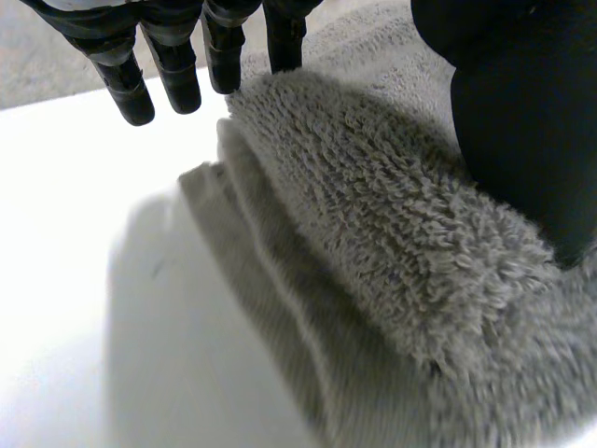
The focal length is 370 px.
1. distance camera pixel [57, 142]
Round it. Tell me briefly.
Looks like 40 centimeters.
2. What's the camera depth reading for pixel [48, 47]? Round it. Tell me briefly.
Depth: 50 centimeters.
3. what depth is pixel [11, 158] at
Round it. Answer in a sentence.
The camera is 38 centimeters from pixel [11, 158].
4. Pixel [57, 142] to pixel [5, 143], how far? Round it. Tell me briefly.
Straight line: 7 centimeters.
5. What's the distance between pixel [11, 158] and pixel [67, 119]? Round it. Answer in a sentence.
The distance is about 10 centimeters.
